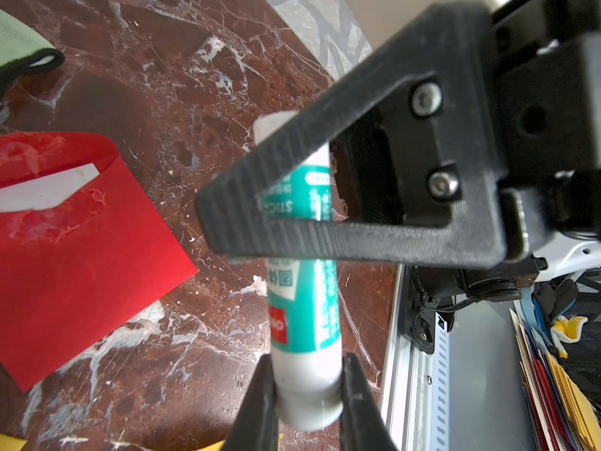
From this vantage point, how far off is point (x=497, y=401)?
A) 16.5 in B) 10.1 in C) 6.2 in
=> A) 16.5 in
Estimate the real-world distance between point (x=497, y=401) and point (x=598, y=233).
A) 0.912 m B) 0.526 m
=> B) 0.526 m
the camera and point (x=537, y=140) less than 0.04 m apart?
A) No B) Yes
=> A) No
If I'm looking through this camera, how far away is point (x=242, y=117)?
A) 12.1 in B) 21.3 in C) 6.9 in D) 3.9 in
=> A) 12.1 in
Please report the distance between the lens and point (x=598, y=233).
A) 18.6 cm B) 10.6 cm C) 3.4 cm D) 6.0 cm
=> D) 6.0 cm
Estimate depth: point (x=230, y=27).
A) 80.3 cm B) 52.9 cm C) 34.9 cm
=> C) 34.9 cm
